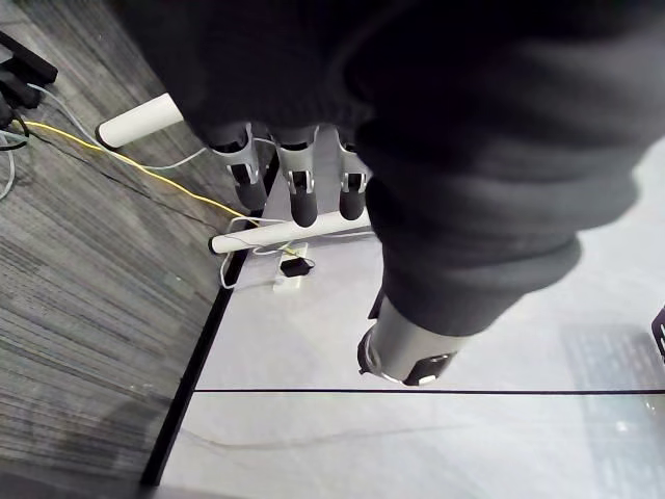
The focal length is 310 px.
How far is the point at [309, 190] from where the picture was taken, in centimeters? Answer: 19.1 centimeters or so.
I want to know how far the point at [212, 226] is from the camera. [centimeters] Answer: The point at [212, 226] sits about 96.3 centimeters away.
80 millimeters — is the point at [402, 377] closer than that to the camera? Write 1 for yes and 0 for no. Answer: 0
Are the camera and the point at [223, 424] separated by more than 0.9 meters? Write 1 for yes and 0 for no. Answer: 0
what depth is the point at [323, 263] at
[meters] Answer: Its depth is about 0.870 meters.
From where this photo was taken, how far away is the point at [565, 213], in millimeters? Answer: I'd say 61 millimeters.
